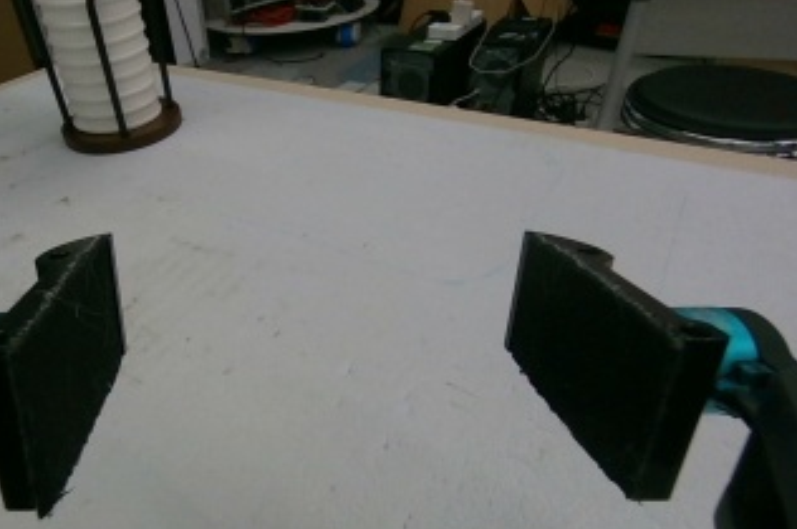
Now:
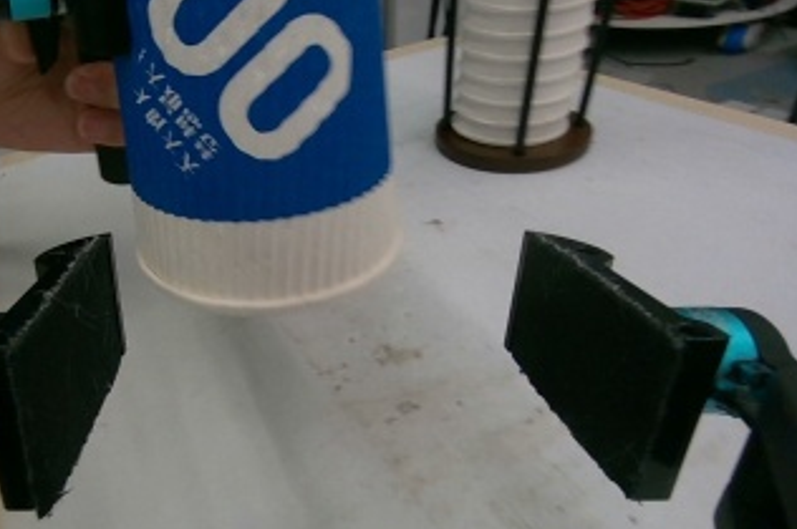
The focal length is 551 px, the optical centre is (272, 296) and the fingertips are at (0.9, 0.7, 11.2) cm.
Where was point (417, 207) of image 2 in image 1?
[51, 192]
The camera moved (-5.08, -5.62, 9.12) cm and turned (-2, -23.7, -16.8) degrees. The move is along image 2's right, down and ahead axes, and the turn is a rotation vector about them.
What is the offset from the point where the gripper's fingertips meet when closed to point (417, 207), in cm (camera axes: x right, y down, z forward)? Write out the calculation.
Same point in image 1: (51, 192)
Lens distortion: small
Corrected for the turn = (51, 192) rotated by (2, 23.7, 16.8) degrees = (325, 155)
Disparity in x = 325 - 417 = -92 px
Pixels from centre = 325 - 272 = 53 px
Depth = (focal length * move right - pixels from centre * move ahead) / disparity = (551 * (-5.08) - 53 * 9.12) / (-92) = (-2799.08 - 483.36) / (-92) = -3282.44 / (-92) = 35.7 cm
Right of the camera = (x - centre x) * depth / focal length = (417 - 272) * 35.7 / 551 = 9.4 cm
Down from the camera = (y - centre y) * depth / focal length = (207 - 296) * 35.7 / 551 = -5.8 cm
Offset = (right, down, depth) - fingertips = (9.4, -5.8, 35.7) - (0.9, 0.7, 11.2) = (8.5, -6.5, 24.5) cm
Between the fingers? no
